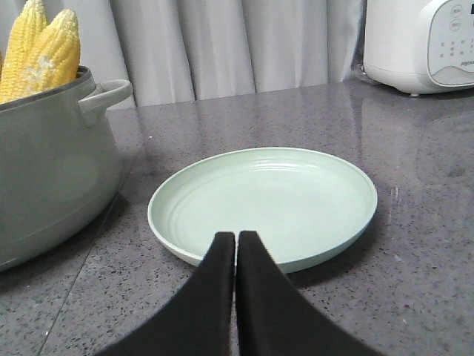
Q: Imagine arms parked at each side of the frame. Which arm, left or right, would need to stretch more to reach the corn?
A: Right
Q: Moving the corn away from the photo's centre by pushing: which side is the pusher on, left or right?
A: Right
